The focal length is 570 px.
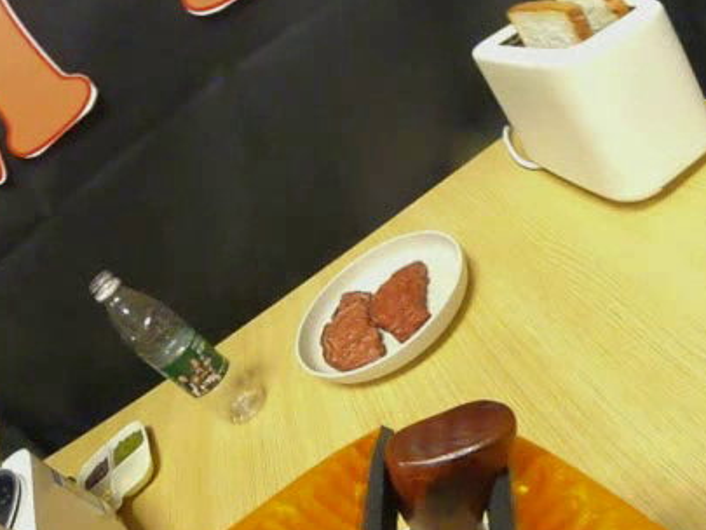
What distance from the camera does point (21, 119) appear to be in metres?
0.627

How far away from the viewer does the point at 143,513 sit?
54.0cm

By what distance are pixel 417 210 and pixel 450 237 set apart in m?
0.172

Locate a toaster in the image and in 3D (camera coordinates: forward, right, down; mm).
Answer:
(597, 100), at (356, 175, -132)

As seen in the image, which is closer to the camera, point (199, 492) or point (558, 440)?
point (558, 440)

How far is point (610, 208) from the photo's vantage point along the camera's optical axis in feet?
1.446

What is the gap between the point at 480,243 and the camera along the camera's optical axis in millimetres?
540

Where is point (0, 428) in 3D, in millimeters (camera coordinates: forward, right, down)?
(764, -596, 330)

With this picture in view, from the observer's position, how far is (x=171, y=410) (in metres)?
0.699

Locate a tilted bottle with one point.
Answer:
(164, 346)

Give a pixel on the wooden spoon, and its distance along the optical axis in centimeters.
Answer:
(447,462), 11.0 centimeters

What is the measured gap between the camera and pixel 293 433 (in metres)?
0.496

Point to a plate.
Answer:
(440, 264)

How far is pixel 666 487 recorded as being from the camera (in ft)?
0.778

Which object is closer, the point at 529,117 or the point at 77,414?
the point at 529,117

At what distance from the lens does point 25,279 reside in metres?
0.719

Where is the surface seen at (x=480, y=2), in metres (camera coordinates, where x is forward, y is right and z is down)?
(0.631, 0.158, -0.383)

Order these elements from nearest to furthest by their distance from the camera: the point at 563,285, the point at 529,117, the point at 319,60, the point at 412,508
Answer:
the point at 412,508 < the point at 563,285 < the point at 529,117 < the point at 319,60

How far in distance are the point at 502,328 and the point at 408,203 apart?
0.364 m

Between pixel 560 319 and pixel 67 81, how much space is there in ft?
2.125

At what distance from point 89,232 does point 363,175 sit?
15.39 inches
